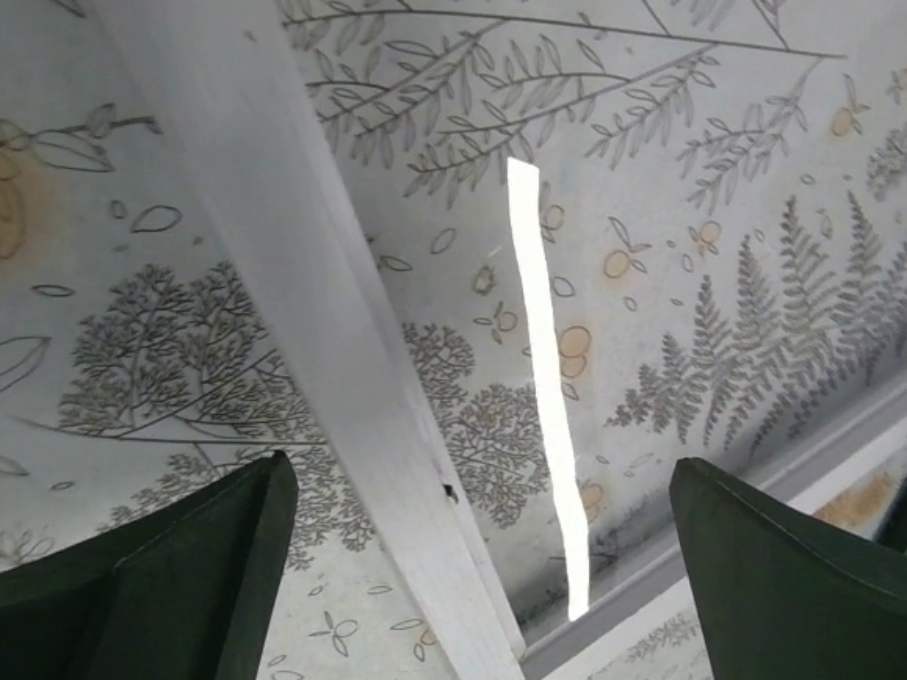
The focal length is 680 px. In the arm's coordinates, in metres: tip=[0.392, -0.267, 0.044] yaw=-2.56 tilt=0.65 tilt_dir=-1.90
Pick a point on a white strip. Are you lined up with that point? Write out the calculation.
White strip: at (523, 173)
Going straight down, the gripper lands at: (423, 405)
Gap right in the picture ≈ 0.028 m
Gap up in the picture ≈ 0.056 m
Picture right, in the arm's axes = (cos(yaw), sin(yaw)) = (cos(-2.56), sin(-2.56)) = (-0.836, -0.549)
Picture up, in the arm's axes = (-sin(yaw), cos(yaw)) = (0.549, -0.836)
Move = gap right * picture right + gap up * picture up = 0.028 * (-0.836, -0.549) + 0.056 * (0.549, -0.836) = (0.007, -0.062) m
New position = tip + move = (0.392, -0.267) + (0.007, -0.062) = (0.399, -0.329) m
Distance to move = sqrt(0.007^2 + (-0.062)^2) = 0.062 m
Lined up (within 0.02 m)? 0.062 >= 0.02, so no
